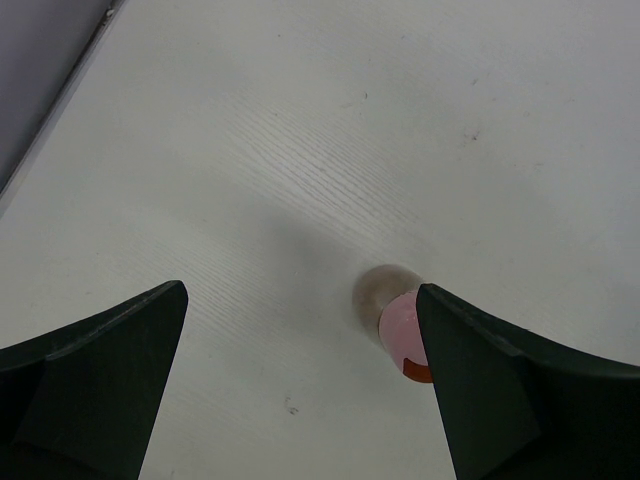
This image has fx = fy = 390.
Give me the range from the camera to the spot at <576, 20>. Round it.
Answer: 31 cm
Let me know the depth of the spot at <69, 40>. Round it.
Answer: 32 cm
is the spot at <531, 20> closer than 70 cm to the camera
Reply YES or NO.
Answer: YES
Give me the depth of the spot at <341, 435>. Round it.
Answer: 34 cm
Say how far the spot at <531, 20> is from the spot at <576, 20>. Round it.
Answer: 4 cm
